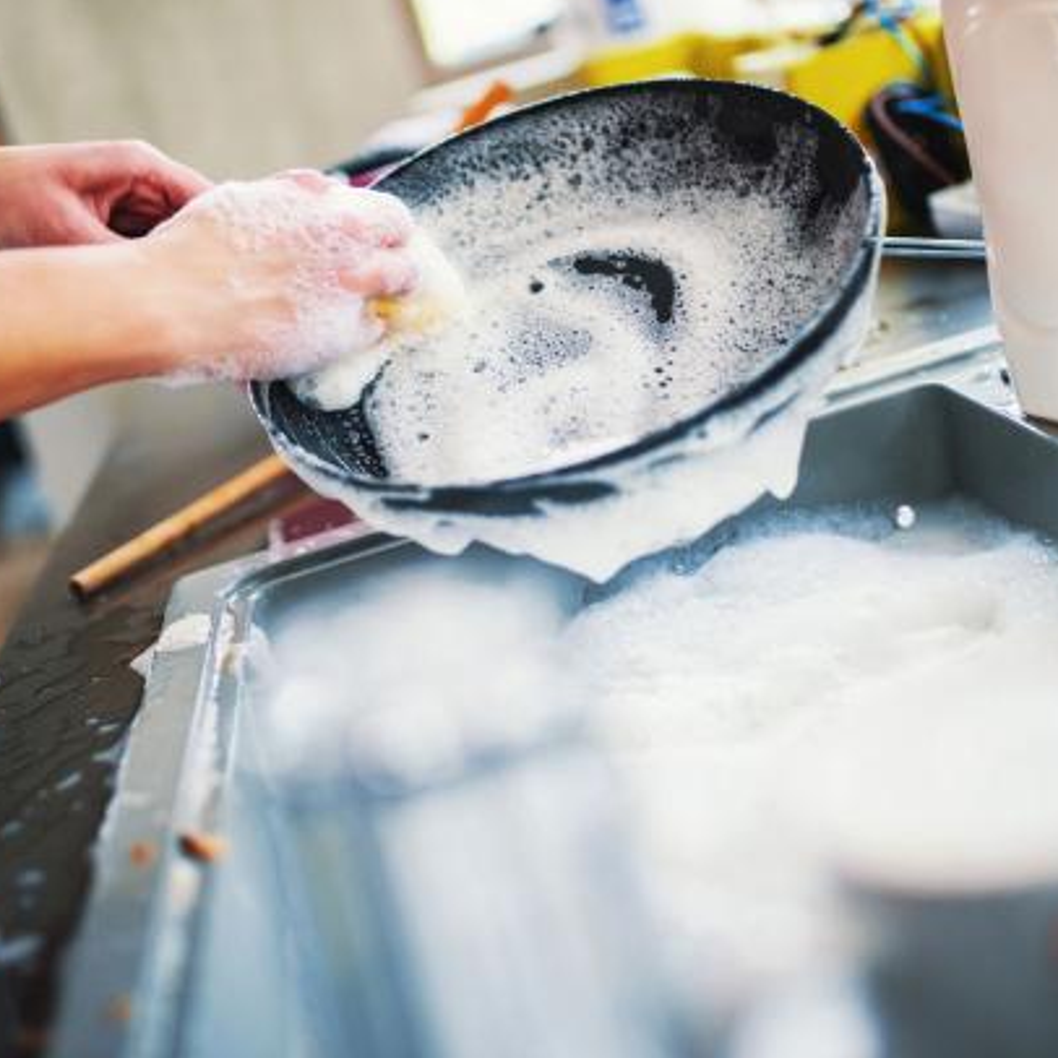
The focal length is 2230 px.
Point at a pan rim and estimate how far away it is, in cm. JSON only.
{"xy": [652, 439], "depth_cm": 86.0}
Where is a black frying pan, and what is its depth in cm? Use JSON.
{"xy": [613, 170], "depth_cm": 104.5}
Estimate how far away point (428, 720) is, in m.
0.986
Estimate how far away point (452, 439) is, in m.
0.985
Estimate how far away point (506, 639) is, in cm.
107.6
